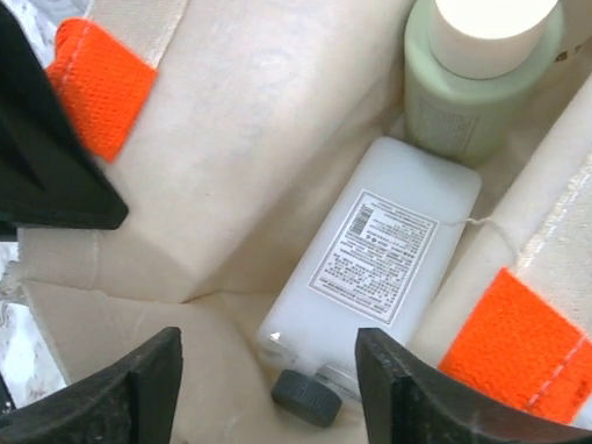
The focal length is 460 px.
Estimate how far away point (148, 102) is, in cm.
18.4
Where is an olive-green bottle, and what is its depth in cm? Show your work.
Pixel: (476, 70)
Edges: (405, 81), (538, 81)
Size in pixels = 538 - 405 = 133 px
Actual size: about 6.1 cm
Depth = focal length * actual size / size in pixels = 460 * 6.1 / 133 = 21.1 cm
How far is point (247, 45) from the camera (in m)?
0.196
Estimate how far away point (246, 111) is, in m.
0.201
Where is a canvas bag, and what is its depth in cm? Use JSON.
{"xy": [274, 93], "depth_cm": 20.3}
